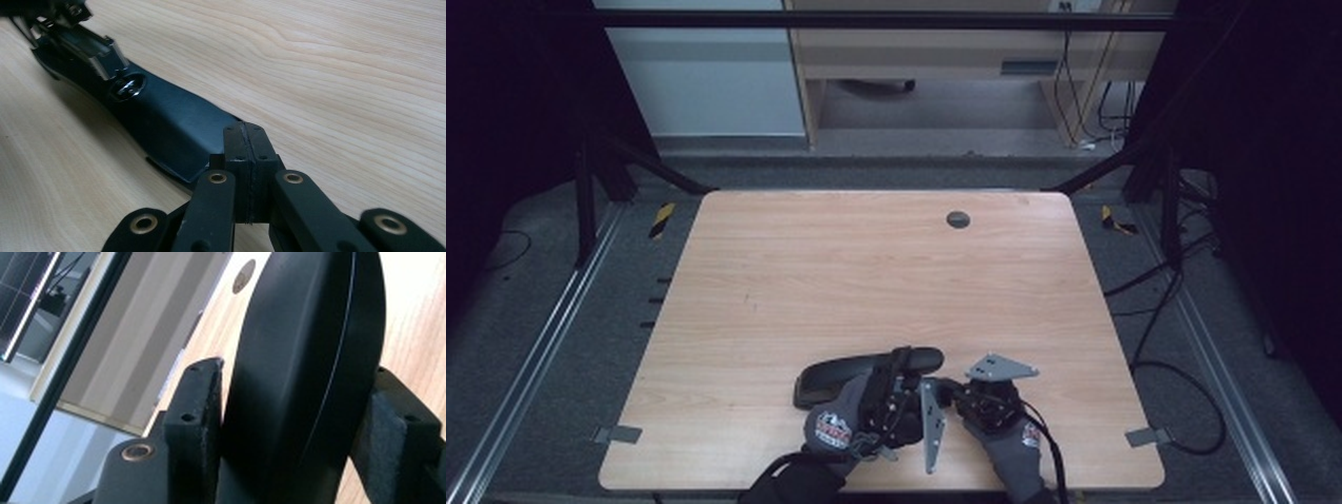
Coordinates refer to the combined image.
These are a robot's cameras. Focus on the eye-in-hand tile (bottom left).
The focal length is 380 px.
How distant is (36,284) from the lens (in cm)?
170.3

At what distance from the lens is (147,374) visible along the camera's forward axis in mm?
1543

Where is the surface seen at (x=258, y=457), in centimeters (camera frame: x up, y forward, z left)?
(-1.7, 8.3, -0.8)

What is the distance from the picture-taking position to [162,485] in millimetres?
63

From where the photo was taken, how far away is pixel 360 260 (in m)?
0.08

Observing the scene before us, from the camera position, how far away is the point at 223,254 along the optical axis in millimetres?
1582

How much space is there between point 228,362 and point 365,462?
0.34 meters

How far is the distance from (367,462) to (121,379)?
4.843 feet

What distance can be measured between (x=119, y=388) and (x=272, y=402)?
147.7 centimetres

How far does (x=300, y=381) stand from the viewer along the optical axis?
76 mm

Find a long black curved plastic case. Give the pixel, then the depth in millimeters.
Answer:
(302,360), 76 millimeters

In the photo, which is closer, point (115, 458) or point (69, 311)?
point (115, 458)

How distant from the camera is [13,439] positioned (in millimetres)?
1358

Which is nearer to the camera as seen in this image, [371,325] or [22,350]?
[371,325]

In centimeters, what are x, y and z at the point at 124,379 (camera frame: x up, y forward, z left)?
(-0.6, 150.4, 38.0)

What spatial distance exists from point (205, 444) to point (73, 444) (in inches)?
58.19

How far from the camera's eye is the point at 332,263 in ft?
0.24

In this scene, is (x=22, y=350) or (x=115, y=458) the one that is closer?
(x=115, y=458)
